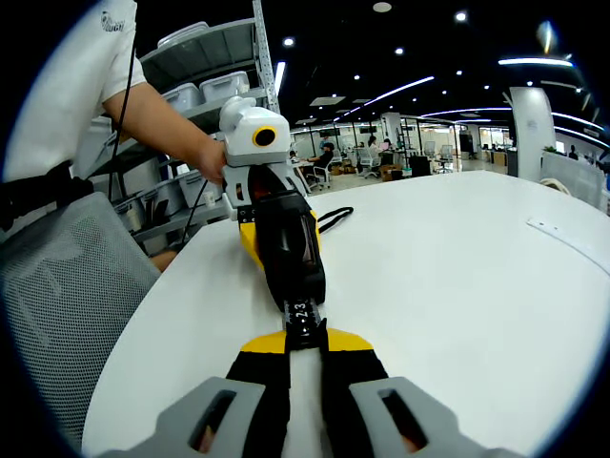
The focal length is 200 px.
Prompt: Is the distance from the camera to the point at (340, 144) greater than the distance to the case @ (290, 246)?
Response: Yes.

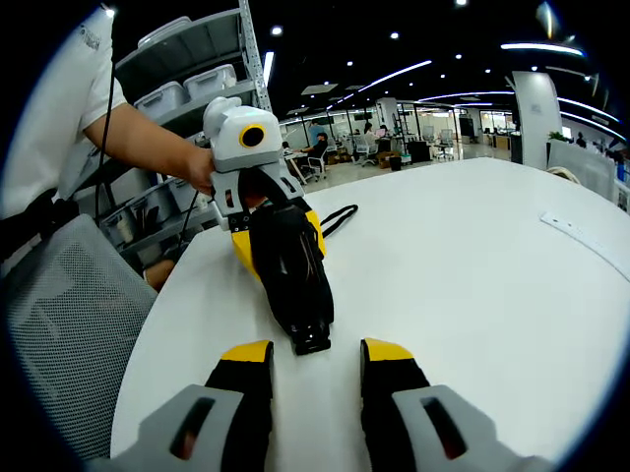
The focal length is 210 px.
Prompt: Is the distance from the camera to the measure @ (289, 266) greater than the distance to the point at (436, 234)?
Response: No.

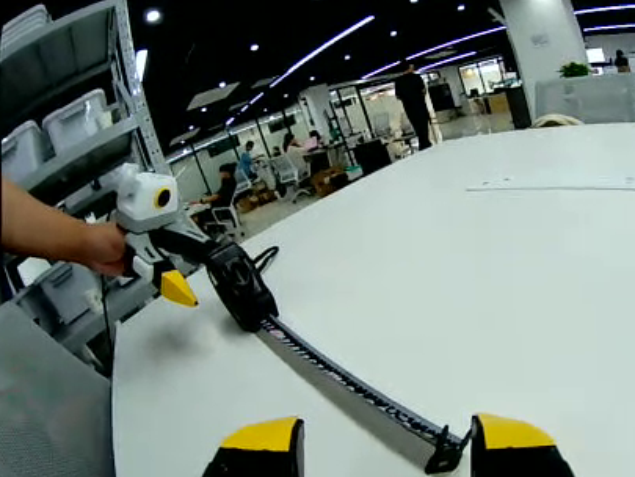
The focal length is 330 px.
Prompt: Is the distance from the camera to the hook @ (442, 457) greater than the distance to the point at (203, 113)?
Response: No.

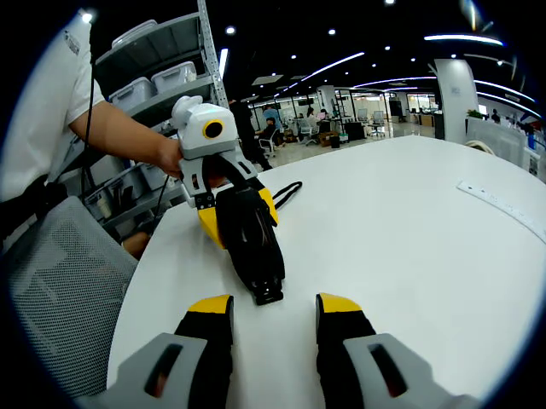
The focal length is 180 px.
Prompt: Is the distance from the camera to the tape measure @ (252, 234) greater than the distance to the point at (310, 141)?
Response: No.

